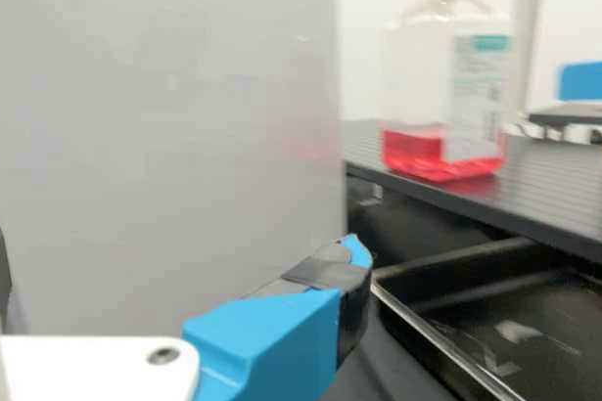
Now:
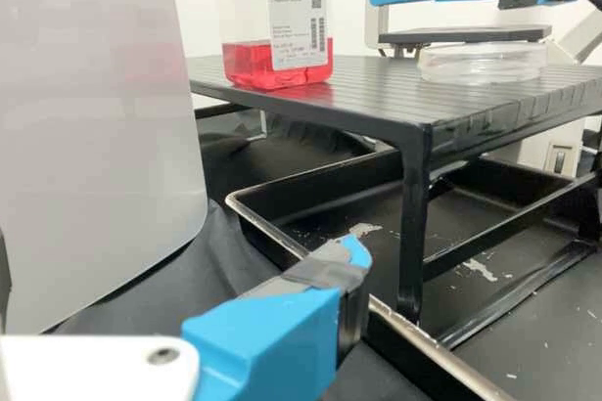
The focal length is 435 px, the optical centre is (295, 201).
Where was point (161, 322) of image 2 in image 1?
out of view
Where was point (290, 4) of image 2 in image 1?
[468, 98]
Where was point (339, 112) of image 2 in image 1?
[544, 226]
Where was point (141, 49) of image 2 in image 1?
[307, 134]
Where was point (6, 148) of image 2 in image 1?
[189, 227]
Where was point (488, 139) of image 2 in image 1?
out of view
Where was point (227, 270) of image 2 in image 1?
[376, 368]
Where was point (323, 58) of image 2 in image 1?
[494, 150]
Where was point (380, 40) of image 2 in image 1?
[529, 120]
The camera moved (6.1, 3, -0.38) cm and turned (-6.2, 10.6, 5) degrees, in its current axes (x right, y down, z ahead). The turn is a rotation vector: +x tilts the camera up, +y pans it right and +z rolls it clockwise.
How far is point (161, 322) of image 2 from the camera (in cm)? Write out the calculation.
Match in image 1: out of view, so can't triangulate
Estimated depth ≈ 33.9 cm
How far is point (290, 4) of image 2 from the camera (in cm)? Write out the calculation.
Match in image 1: (468, 98)
Lens distortion: small
Corrected for the turn = (468, 98) rotated by (6.2, -10.6, -5) degrees = (373, 42)
Parallax in x = 373 - 290 = 83 px
Pixels from centre = 373 - 295 = 78 px
Depth = (focal length × move right - pixels from centre × move ahead) / parallax = (435 × 6.1 - 78 × (-0.38)) / 83 = (2653.5 - (-29.64)) / 83 = 2683.14 / 83 = 32.3 cm
